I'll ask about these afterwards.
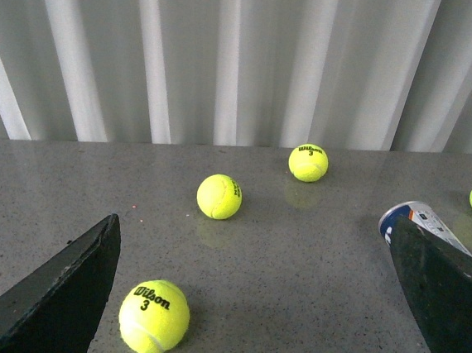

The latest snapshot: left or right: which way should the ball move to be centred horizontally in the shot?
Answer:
right
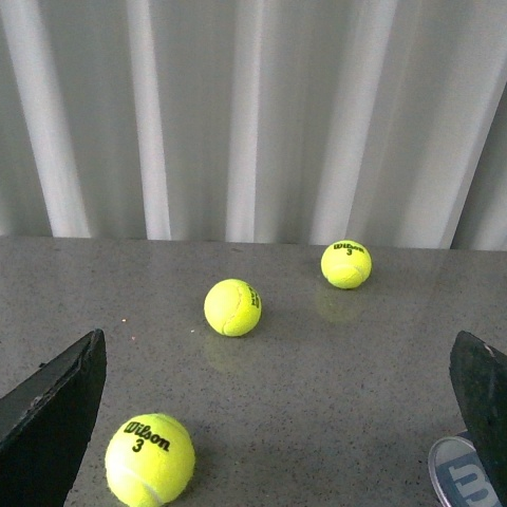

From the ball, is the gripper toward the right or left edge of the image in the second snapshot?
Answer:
right
